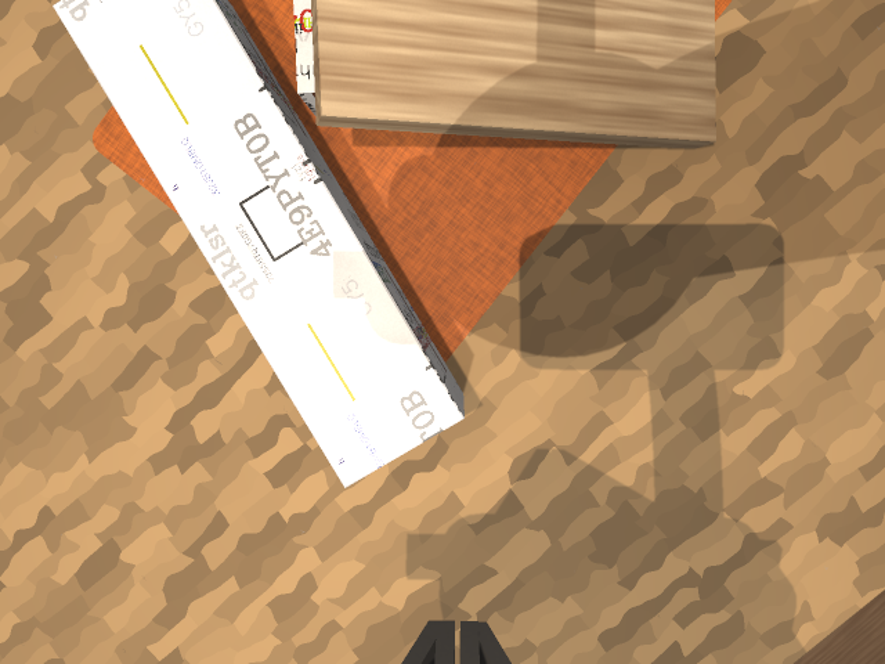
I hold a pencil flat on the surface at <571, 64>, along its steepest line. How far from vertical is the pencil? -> 69 degrees
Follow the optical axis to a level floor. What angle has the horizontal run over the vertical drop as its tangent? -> 3 degrees
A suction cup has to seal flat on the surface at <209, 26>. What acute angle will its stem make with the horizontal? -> 90 degrees
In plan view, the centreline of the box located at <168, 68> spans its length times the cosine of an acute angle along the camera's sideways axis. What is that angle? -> 59 degrees
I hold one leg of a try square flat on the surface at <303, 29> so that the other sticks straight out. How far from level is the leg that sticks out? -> 90 degrees
